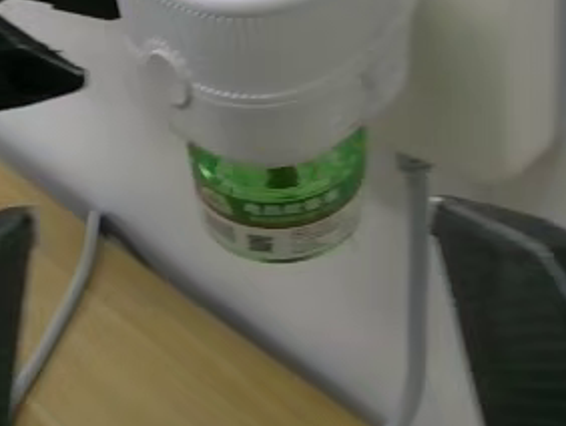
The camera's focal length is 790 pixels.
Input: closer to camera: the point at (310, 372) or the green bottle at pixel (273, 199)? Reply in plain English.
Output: The green bottle at pixel (273, 199), by the look of it.
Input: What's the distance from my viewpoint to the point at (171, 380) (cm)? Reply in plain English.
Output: Roughly 39.0 centimeters.
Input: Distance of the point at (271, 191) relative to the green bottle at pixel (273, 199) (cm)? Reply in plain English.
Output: About 0.3 centimeters.
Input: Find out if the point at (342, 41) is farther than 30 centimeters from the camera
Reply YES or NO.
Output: NO
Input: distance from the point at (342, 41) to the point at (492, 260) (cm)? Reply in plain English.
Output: Estimated: 7.8 centimeters.
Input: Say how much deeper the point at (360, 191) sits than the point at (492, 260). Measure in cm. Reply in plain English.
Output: Around 10.8 centimeters deeper.
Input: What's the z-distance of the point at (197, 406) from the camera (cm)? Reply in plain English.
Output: I'd say 37.7 centimeters.
